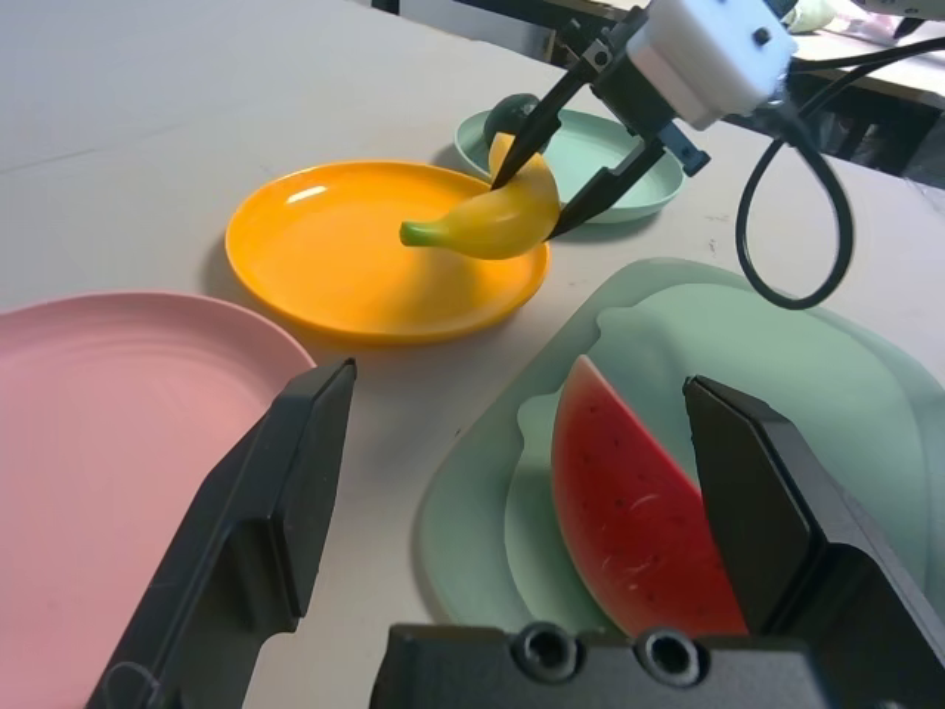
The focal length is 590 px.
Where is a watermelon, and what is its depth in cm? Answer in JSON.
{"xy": [631, 516], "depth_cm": 18.9}
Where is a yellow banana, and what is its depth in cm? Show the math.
Pixel: (504, 222)
Endpoints: (471, 197), (502, 258)
Size in the image = √((502 - 471)² + (258 - 197)²) = 68 px
Real size ≈ 3.6 cm
Distance = focal length × real size / size in the image = 590 × 3.6 / 68 = 31.2 cm
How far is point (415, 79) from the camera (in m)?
0.617
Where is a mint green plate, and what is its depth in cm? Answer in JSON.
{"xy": [588, 144], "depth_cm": 53.8}
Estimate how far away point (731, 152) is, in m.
0.569
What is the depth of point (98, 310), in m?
0.268
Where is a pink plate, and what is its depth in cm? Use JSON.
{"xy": [129, 390], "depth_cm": 25.9}
